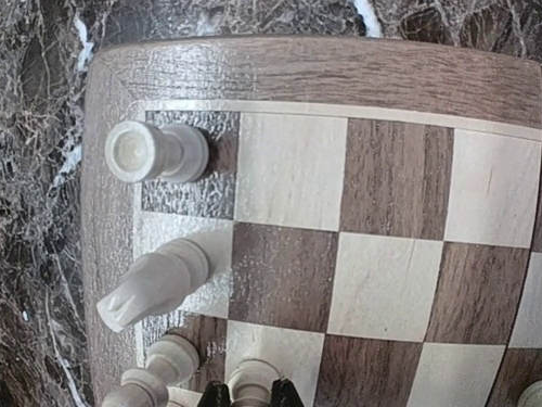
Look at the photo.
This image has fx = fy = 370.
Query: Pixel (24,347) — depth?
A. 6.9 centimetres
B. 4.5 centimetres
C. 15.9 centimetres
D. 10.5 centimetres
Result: C. 15.9 centimetres
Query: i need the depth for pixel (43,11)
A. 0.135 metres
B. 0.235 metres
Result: A. 0.135 metres
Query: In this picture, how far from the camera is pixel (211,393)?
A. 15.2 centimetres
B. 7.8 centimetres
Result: B. 7.8 centimetres
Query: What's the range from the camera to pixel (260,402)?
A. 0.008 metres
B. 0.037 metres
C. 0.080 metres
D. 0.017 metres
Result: C. 0.080 metres
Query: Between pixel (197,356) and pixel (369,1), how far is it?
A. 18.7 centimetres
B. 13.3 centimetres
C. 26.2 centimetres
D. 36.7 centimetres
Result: B. 13.3 centimetres
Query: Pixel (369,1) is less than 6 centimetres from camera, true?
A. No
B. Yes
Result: A. No
